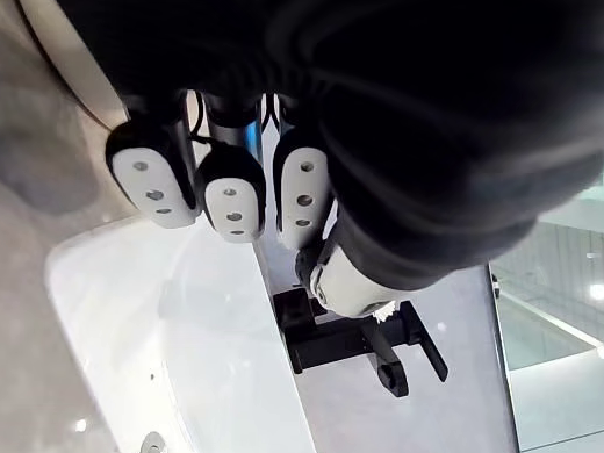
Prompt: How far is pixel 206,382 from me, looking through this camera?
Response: 35.1 cm

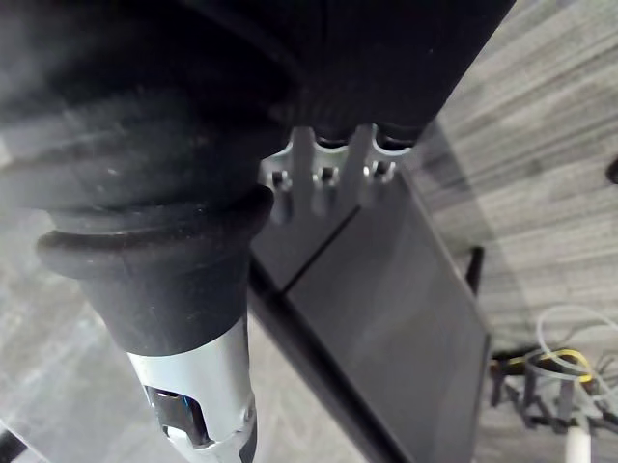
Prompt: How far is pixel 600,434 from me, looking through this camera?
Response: 86.4 cm

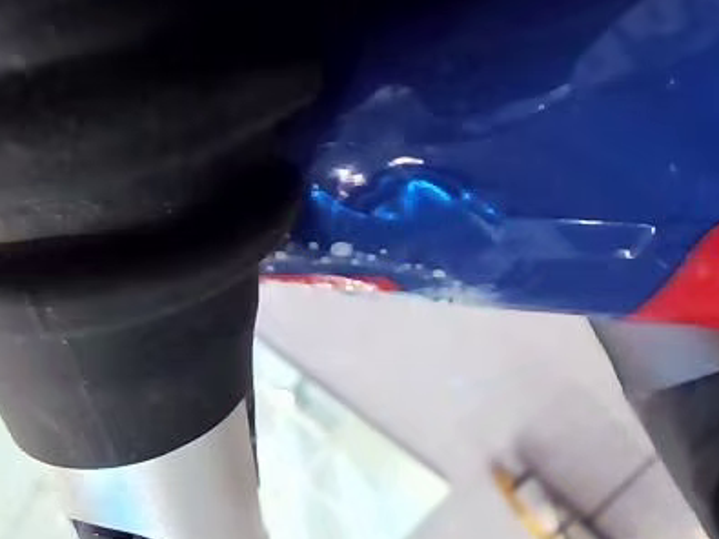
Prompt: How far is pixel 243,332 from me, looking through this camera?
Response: 7.4 cm

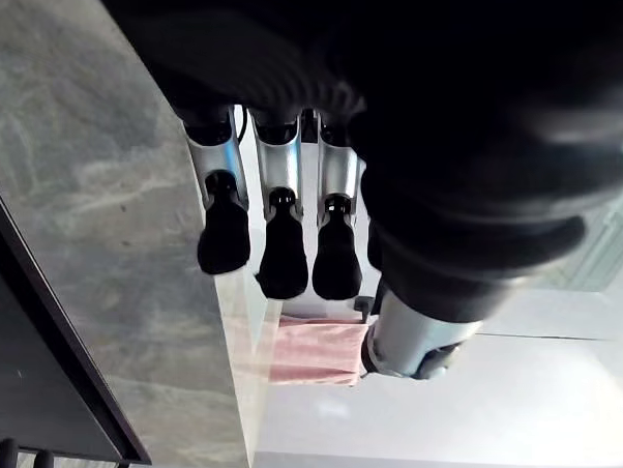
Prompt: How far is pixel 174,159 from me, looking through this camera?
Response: 20.8 cm

